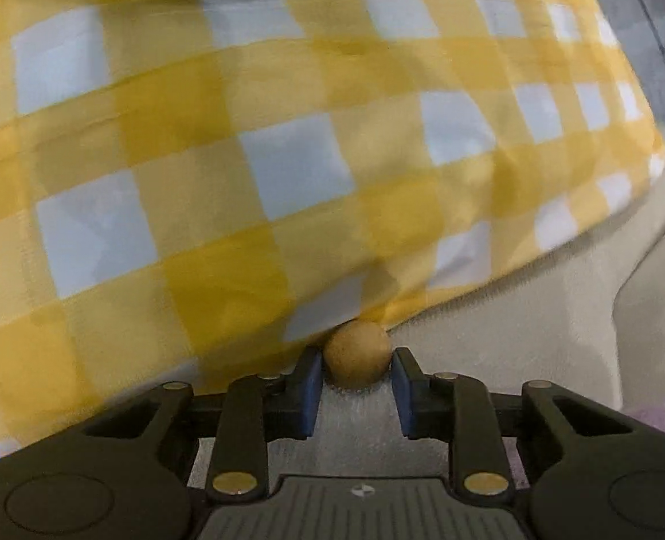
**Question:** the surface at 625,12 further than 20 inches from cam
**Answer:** Yes.

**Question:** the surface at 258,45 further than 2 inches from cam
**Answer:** Yes.

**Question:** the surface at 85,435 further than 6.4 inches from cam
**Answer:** No.

